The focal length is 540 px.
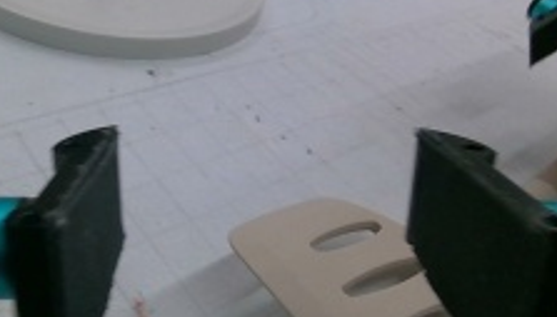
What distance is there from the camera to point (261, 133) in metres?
0.263

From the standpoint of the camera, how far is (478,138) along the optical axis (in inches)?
12.59

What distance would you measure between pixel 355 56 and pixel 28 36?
0.197 meters

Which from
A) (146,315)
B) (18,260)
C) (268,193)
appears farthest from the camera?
(268,193)

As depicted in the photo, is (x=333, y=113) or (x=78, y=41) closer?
(x=78, y=41)

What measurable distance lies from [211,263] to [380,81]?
7.28 inches

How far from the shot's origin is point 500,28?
463 millimetres

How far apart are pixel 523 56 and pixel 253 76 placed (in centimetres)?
23.9

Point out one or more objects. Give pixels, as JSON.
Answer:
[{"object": "blade", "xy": [360, 303]}]

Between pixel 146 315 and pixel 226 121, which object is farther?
pixel 226 121

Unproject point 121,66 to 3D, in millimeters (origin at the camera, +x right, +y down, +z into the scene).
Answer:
(-81, -47, 270)

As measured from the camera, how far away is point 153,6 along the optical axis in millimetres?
302

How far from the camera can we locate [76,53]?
265mm

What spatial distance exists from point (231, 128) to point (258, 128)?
0.047ft

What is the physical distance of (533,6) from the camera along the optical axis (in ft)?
0.932

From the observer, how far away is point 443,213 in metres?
0.098

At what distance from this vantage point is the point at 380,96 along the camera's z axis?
1.061ft

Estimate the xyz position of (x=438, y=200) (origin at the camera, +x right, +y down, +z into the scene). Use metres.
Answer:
(0.028, 0.007, 0.100)
